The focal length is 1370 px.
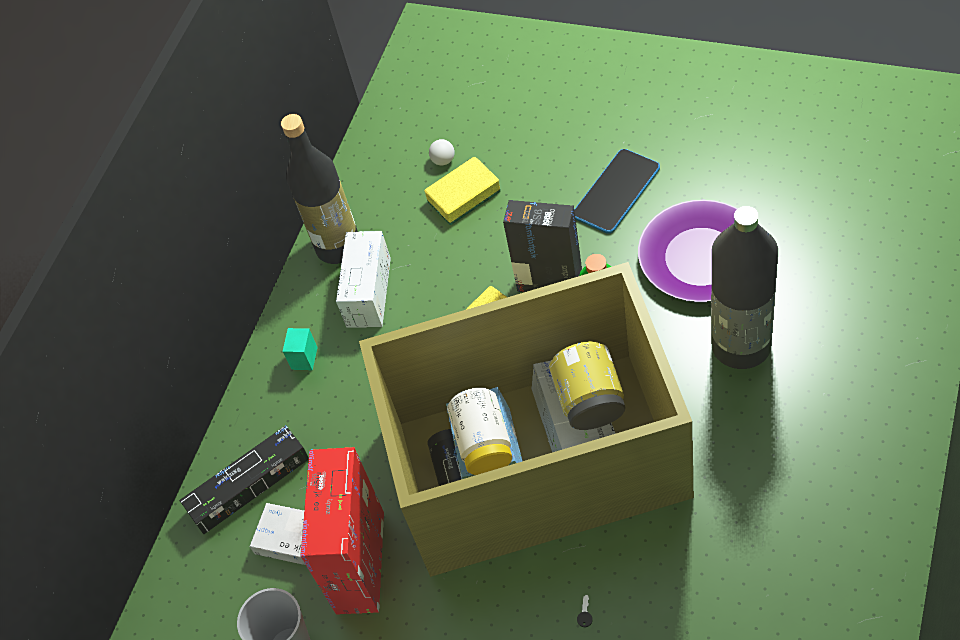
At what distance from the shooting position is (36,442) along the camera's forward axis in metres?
1.95

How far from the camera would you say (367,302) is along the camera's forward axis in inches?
81.66

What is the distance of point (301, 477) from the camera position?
2005 mm

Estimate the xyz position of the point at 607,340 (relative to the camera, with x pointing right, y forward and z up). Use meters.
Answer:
(0.184, 1.986, -0.030)

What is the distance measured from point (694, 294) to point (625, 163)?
11.20 inches

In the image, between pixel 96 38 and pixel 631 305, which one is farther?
pixel 96 38

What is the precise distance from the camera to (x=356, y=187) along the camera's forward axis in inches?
90.24

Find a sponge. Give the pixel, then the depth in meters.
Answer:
(462,190), 2.216 meters

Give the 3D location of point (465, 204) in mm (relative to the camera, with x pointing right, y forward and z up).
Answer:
(-23, 2207, 185)

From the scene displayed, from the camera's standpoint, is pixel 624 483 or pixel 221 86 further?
pixel 221 86

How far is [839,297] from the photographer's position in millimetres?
2046

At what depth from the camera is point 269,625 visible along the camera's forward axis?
6.066 ft

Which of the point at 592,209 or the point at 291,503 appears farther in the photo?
the point at 592,209

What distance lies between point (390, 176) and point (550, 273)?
381 millimetres

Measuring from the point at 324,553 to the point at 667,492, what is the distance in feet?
1.57

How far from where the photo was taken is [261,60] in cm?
239.0

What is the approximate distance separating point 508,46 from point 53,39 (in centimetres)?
189.9

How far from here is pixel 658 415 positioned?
1.91m
